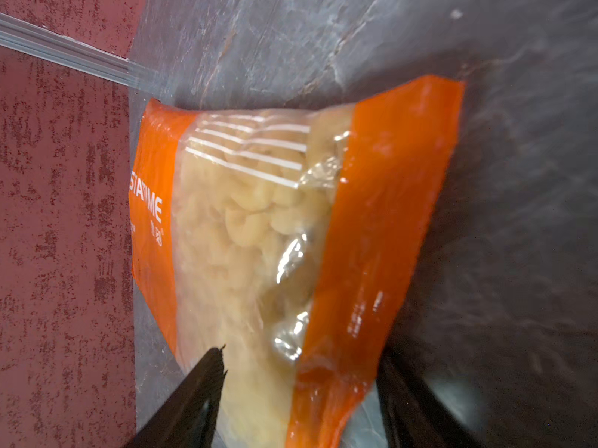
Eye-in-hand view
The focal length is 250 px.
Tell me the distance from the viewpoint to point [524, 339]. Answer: 70 mm
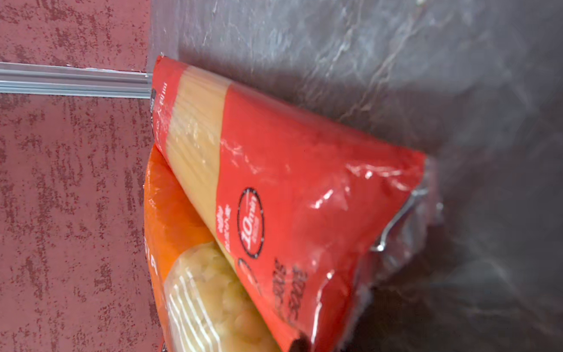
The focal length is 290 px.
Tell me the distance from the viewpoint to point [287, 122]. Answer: 97 mm
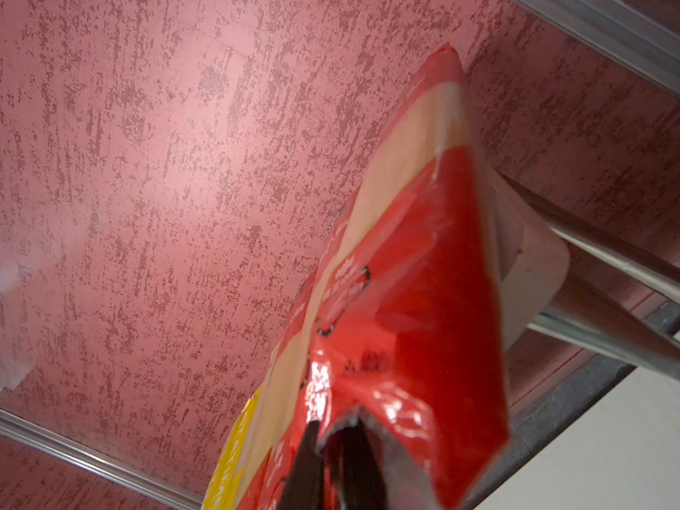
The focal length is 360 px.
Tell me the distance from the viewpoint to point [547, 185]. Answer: 405 mm
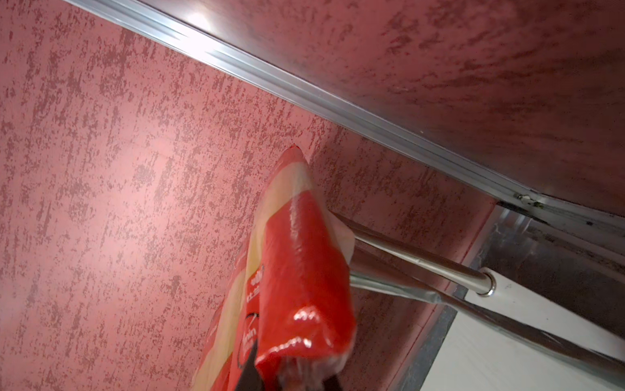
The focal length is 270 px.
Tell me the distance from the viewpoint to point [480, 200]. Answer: 514 mm
